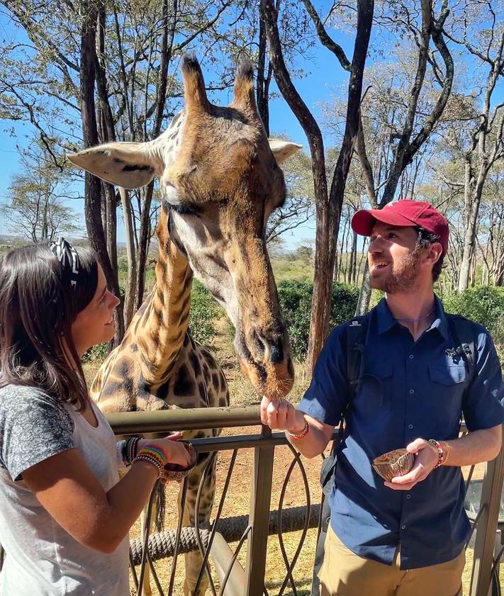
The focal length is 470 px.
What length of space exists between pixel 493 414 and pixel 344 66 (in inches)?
313

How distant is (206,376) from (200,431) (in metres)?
0.50

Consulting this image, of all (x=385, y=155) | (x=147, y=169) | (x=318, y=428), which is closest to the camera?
(x=318, y=428)

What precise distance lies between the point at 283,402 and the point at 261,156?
119 cm

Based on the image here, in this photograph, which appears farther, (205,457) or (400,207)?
(205,457)

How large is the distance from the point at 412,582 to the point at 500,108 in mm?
17418

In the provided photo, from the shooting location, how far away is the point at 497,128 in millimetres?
15406

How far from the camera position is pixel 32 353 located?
121 cm

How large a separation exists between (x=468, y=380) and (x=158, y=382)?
5.80ft

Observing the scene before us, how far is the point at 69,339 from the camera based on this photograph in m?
1.27

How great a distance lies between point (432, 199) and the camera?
2983 centimetres

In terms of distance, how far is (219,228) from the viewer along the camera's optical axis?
2.12 meters

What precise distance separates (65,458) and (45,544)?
31cm

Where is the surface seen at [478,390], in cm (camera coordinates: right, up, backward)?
(86, -35, -177)

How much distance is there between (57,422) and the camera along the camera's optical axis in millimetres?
1142

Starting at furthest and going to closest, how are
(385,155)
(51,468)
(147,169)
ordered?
(385,155) → (147,169) → (51,468)

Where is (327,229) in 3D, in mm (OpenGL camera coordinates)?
(1330, 1206, -8180)

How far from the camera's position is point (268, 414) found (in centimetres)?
161

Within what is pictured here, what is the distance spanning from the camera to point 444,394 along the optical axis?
5.67 feet

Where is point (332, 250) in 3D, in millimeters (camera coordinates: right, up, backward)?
(1429, 840, -8250)

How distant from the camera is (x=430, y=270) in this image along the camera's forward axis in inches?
74.1

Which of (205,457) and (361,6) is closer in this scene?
(205,457)

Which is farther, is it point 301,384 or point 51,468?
point 301,384
